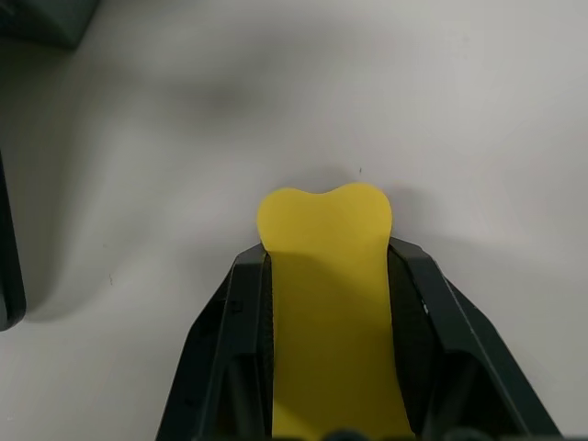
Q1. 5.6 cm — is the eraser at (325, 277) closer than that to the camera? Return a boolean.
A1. false

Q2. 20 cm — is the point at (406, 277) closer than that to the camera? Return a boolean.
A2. true

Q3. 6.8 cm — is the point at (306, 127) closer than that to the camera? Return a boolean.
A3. false

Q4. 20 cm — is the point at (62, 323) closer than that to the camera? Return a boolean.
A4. true

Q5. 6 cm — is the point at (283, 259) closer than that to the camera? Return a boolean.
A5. false

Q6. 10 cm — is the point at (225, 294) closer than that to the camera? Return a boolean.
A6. true

